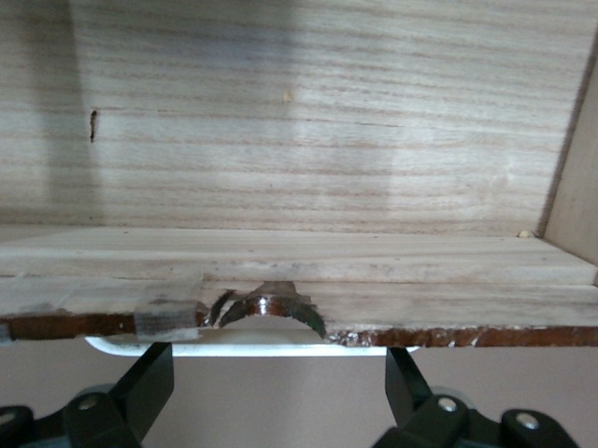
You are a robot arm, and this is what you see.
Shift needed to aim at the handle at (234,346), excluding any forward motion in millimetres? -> left: 19 mm / up: 10 mm
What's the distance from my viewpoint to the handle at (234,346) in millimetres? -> roughly 159 mm
